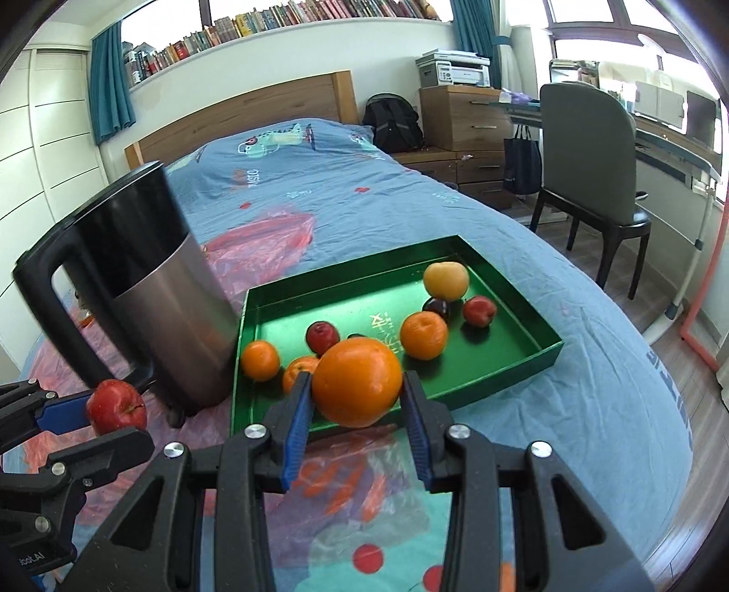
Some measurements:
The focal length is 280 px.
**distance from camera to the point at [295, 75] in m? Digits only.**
1.274

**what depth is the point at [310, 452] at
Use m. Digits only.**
0.189

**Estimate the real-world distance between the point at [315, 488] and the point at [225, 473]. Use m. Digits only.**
0.144

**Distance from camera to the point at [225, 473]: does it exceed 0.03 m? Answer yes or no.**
yes

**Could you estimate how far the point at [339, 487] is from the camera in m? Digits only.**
0.169

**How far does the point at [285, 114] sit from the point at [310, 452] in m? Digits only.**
1.790

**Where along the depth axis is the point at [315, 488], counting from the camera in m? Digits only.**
0.171

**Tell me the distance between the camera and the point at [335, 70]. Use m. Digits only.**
1.301

